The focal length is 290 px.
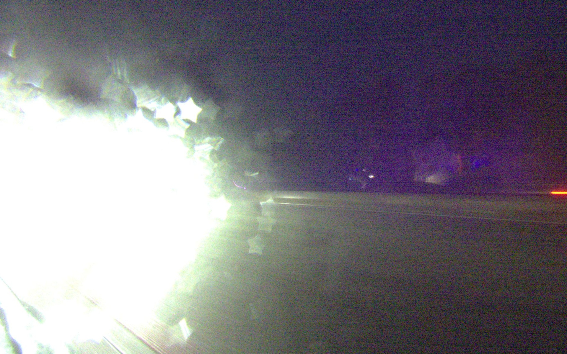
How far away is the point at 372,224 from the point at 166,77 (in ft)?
29.7

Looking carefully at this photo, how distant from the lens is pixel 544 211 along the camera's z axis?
10137mm

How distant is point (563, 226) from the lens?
9.15 metres

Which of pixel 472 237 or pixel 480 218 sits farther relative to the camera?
pixel 480 218

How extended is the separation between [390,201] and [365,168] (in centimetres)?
4915

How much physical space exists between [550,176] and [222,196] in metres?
43.2

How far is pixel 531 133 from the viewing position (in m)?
35.8

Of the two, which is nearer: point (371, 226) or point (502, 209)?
point (371, 226)

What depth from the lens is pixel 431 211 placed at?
12.4 meters

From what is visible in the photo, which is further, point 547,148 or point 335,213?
point 547,148

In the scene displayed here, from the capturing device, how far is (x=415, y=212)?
12479mm

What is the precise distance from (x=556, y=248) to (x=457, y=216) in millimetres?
5366

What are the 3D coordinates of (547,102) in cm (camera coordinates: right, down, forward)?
(3533, -943, 3881)

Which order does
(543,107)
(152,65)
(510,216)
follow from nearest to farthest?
1. (152,65)
2. (510,216)
3. (543,107)

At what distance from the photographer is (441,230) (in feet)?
26.8

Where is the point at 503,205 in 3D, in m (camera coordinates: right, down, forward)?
(8.31, 1.07, 10.94)

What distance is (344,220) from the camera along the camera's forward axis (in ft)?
34.7

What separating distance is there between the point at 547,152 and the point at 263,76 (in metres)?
50.9

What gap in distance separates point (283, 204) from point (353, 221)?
310 inches

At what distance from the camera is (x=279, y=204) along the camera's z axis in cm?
1795

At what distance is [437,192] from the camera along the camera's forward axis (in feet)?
49.2

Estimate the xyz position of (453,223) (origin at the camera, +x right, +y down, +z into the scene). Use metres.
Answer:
(5.48, 1.46, 9.26)

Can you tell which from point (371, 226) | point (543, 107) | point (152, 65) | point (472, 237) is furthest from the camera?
point (543, 107)
